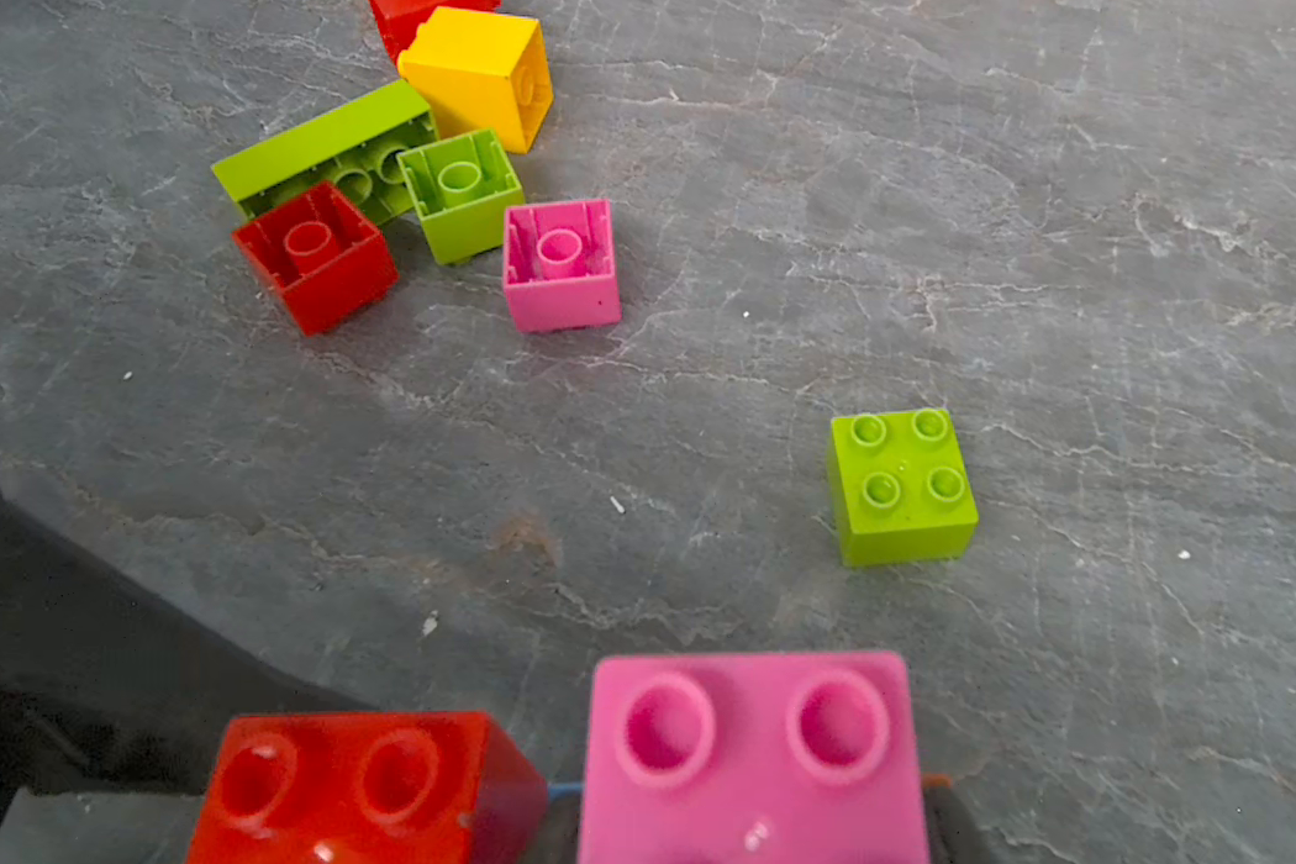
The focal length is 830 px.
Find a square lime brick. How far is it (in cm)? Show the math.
Position in the image: (900, 484)
Opposite edges: (832, 494), (966, 479)
Apparent size = sqrt((966 - 832)**2 + (494 - 479)**2) = 135 px
True size ~ 3.3 cm
Depth = focal length * true size / apparent size = 830 * 3.3 / 135 = 20.3 cm
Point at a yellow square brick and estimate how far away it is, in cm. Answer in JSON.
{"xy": [472, 63], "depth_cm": 28.3}
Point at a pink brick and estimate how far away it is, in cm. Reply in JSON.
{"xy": [752, 854], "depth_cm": 7.2}
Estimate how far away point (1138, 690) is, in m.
0.198
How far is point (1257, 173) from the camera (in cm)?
30.5
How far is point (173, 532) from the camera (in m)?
0.216
